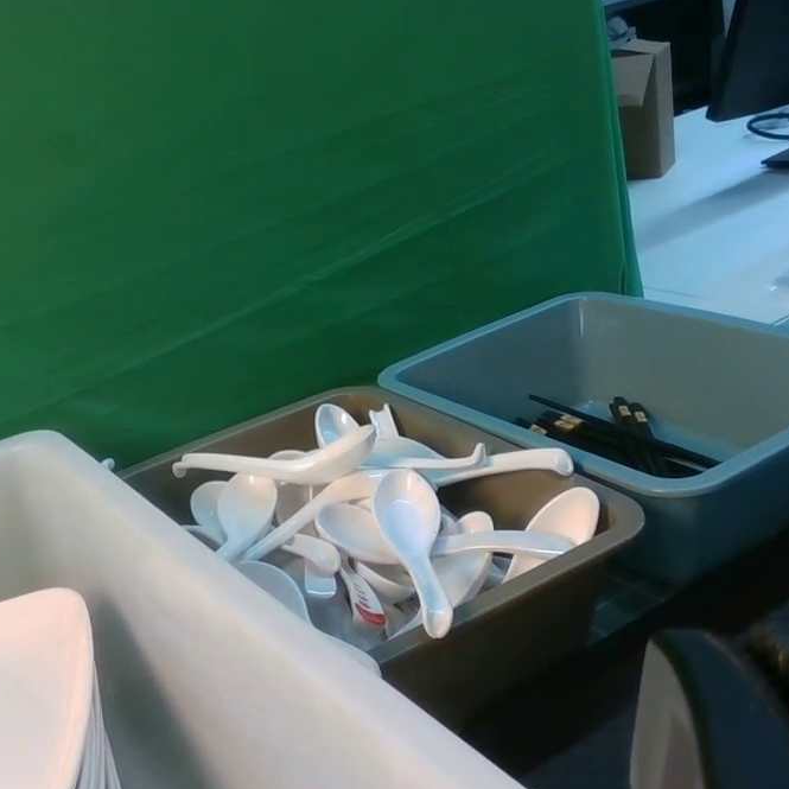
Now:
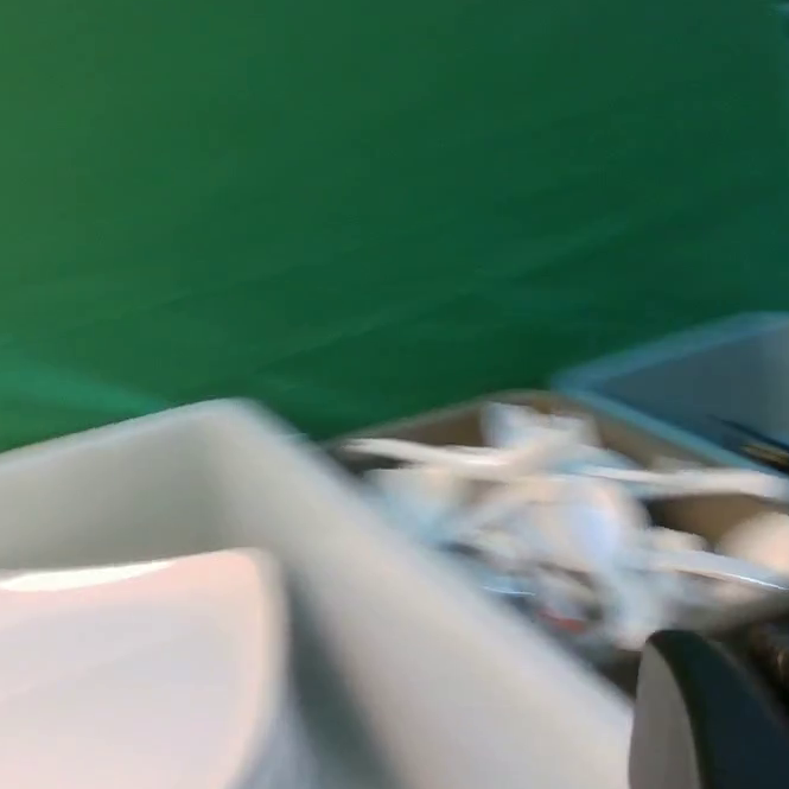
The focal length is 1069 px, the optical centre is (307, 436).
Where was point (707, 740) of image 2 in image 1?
on the gripper
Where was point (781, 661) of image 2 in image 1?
on the gripper
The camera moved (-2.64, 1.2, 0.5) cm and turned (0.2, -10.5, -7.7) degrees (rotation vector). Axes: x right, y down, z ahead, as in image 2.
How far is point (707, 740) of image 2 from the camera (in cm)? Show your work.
Match in image 1: it moves with the camera, so can't triangulate
Estimated depth ≈ 9.4 cm
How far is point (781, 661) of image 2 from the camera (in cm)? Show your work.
Match in image 1: it moves with the camera, so can't triangulate
Estimated depth ≈ 10.6 cm
